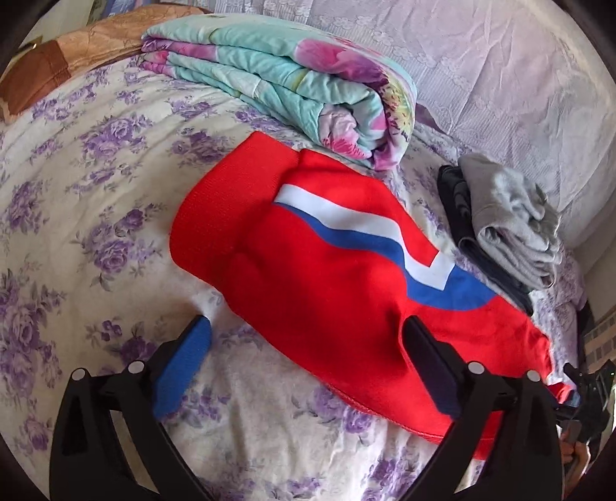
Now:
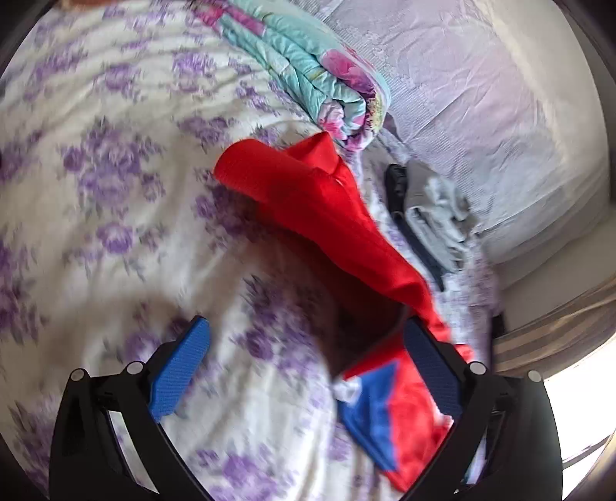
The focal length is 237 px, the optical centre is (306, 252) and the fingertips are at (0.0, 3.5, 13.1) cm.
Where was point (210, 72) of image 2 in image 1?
[139, 135]
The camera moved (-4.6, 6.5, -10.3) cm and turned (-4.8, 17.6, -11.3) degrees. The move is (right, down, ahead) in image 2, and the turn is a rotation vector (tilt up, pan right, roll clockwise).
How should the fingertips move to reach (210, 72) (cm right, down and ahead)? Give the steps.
In image 1: (139, 135)
Lens distortion: too large to triangulate
Depth by eye ~ 18.9 cm
Right of the camera ~ -10.6 cm
Down from the camera ~ -20.0 cm
From the fingertips = (right, down, depth) - fingertips = (-10.6, -20.0, 18.9) - (0.0, 3.5, 13.1) = (-10.6, -23.5, 5.8) cm
Would the fingertips close on that exact spot? no
